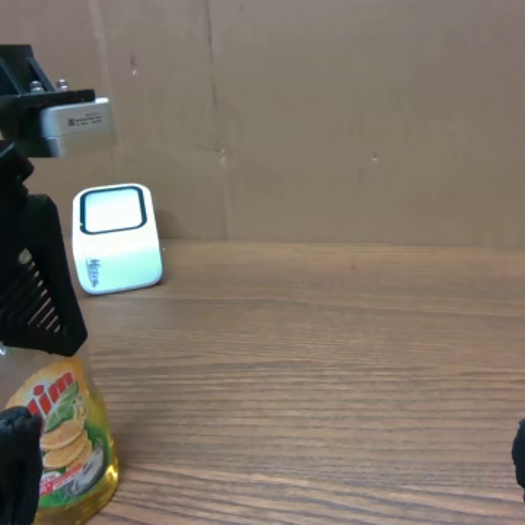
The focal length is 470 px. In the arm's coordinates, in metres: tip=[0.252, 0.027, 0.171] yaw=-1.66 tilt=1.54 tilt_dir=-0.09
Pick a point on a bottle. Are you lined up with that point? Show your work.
Bottle: at (34, 379)
Spot straight below the gripper: below the picture
Error right in the picture ≈ -0.127 m
Error up in the picture ≈ 0.109 m
Picture right, in the arm's axes = (cos(yaw), sin(yaw)) = (cos(-1.66), sin(-1.66)) = (-0.089, -0.996)
Picture up, in the arm's axes = (-sin(yaw), cos(yaw)) = (0.996, -0.089)
Move = error right × picture right + error up × picture up = -0.127 × (-0.089, -0.996) + 0.109 × (0.996, -0.089) = (0.120, 0.117) m
Goal = tip + move = (0.252, 0.027) + (0.120, 0.117) = (0.372, 0.144) m
Length of the move = √(0.120² + 0.117²) = 0.168 m
Lined up (within 0.02 m)? 0.168 ≥ 0.02, so no
